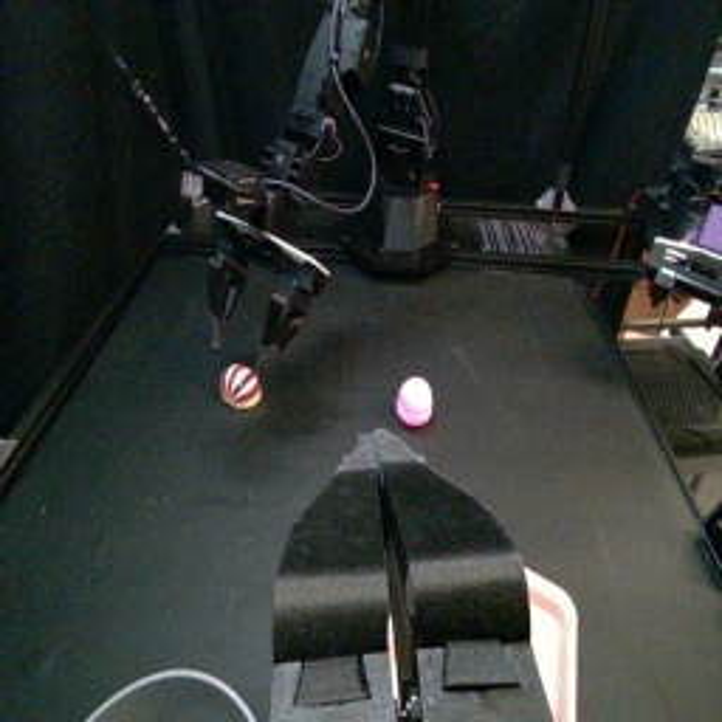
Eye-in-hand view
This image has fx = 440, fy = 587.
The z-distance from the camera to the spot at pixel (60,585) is 43 cm.
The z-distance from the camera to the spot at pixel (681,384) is 91 cm.
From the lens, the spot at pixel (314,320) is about 71 cm away.
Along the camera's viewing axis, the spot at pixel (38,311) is 59 cm out.
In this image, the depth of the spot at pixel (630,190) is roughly 93 cm.
